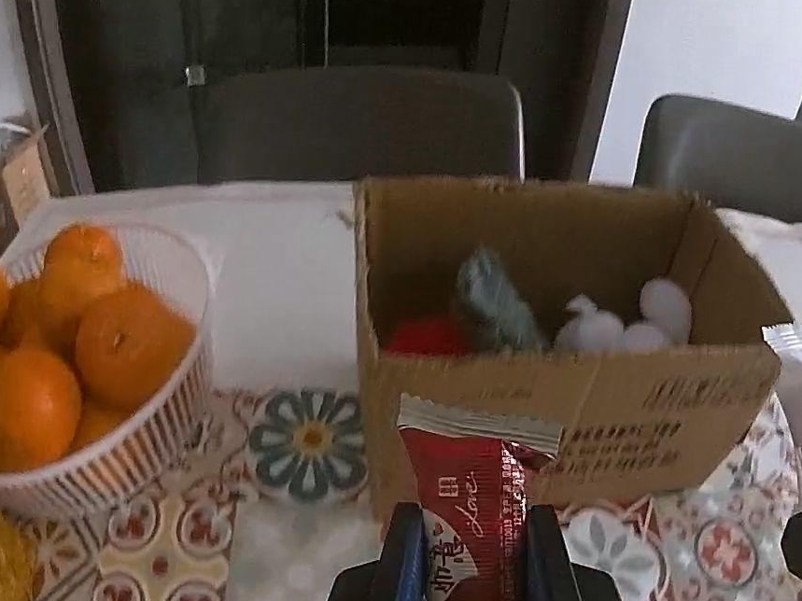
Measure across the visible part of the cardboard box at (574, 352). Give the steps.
Actual size ≈ 20.0 cm
Edges: (566, 183), (582, 499)
Apparent size = √((582 - 566)² + (499 - 183)²) = 316 px
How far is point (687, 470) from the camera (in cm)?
35.5
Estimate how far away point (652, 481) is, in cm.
35.6
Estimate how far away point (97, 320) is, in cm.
27.7
